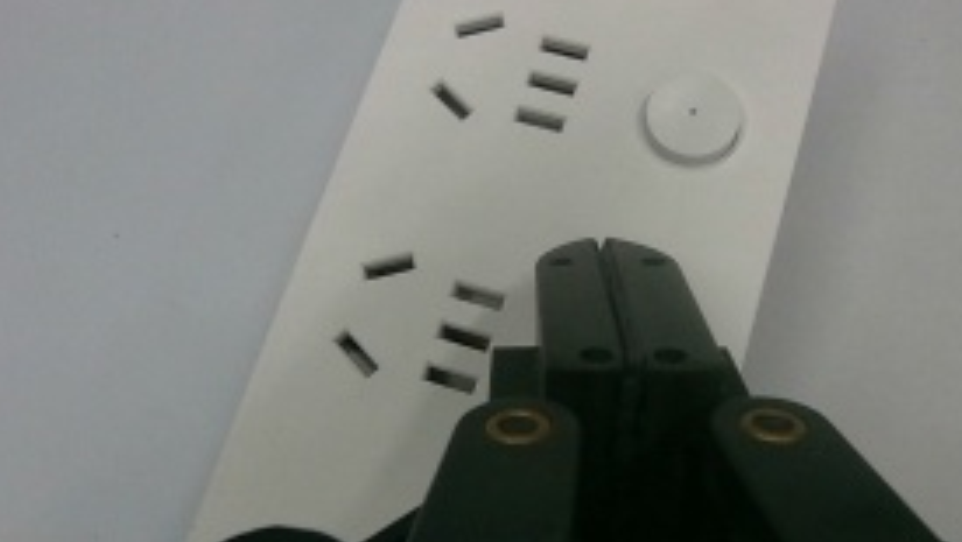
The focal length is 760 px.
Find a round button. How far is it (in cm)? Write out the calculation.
Position in the image: (694, 110)
Endpoints: (645, 118), (743, 118)
Span in the image = 743 − 645 = 98 px
Physical span ≈ 1.5 cm
Depth = focal length × physical span ÷ span in the image = 760 × 1.5 ÷ 98 = 11.6 cm
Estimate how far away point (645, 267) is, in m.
0.097
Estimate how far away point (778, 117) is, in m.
0.114
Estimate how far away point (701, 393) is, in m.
0.080
